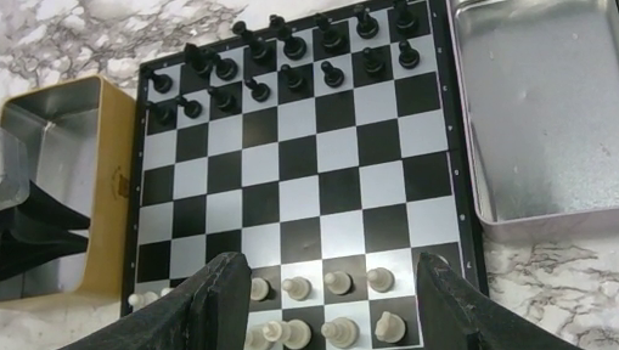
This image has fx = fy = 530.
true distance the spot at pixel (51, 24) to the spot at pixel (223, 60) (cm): 26.4
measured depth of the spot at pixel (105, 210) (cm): 42.9
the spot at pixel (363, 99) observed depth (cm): 39.5
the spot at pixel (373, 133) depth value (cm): 38.3
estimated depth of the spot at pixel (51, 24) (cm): 59.8
